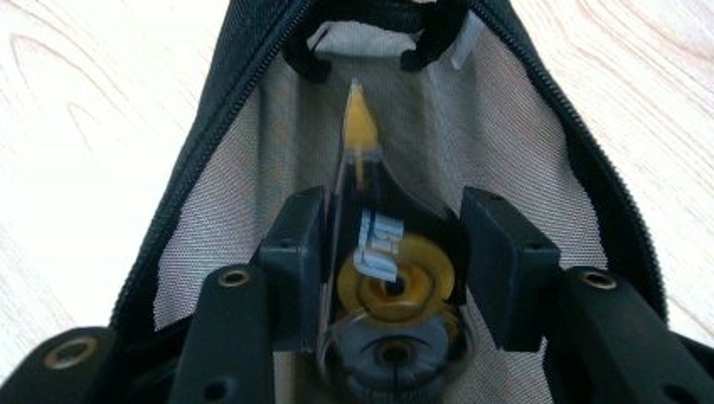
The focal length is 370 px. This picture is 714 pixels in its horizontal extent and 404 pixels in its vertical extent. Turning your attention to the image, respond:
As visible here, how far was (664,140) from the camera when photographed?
15.3 cm

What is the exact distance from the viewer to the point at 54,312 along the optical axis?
0.438 feet

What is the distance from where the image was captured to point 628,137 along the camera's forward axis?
0.502 feet

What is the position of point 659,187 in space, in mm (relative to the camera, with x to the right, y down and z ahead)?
(125, -6, 150)

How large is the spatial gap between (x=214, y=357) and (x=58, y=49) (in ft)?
0.55

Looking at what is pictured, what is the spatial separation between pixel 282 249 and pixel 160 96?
4.49 inches

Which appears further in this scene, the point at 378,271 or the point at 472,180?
the point at 472,180

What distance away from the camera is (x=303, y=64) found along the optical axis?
14.7cm

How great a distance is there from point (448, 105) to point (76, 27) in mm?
160

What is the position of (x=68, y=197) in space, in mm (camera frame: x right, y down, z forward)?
(-112, -1, 141)

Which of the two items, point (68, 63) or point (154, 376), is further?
point (68, 63)

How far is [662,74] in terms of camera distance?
6.24 inches

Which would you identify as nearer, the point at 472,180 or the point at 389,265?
the point at 389,265

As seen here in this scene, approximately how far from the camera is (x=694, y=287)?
14.3 centimetres

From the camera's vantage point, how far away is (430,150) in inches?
5.86

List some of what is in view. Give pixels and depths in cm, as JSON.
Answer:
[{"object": "open black fabric zip pouch", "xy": [253, 152], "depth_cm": 14.5}]

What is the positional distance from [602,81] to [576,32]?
25 mm

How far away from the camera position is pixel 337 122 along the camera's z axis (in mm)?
149
